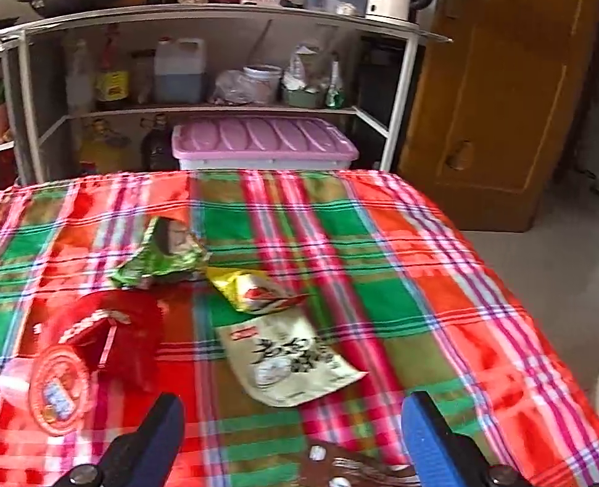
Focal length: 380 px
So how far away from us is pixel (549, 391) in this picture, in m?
About 0.210 m.

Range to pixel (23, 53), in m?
About 0.647 m.

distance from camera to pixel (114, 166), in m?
About 1.170 m.

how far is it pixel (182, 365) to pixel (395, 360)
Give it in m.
About 0.129 m.

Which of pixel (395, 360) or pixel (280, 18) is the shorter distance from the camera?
Pixel (395, 360).

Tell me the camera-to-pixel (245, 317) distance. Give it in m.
About 0.236 m.

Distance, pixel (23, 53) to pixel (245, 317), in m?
About 0.909 m.

